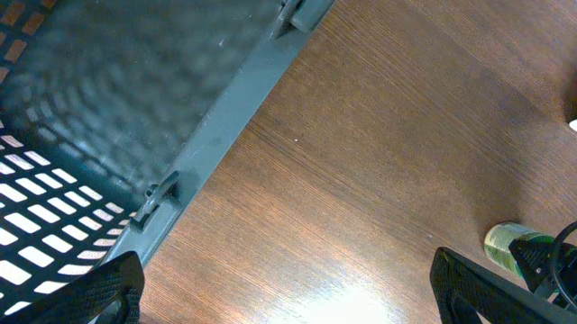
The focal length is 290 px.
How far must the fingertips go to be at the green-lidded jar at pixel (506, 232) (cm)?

44.7 centimetres

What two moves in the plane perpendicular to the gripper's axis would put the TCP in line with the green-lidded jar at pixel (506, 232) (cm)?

right by 30.8 centimetres, down by 19.9 centimetres

